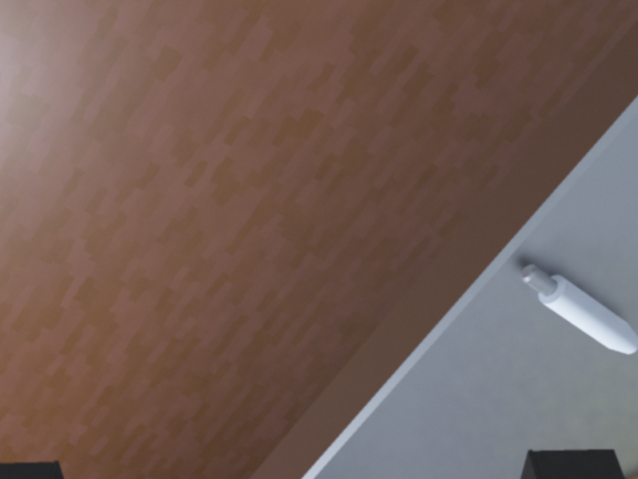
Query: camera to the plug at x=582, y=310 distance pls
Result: 24.5 cm
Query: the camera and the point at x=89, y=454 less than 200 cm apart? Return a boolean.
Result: True
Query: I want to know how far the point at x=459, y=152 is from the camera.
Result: 106.5 cm
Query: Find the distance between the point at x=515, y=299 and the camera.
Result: 25.1 cm
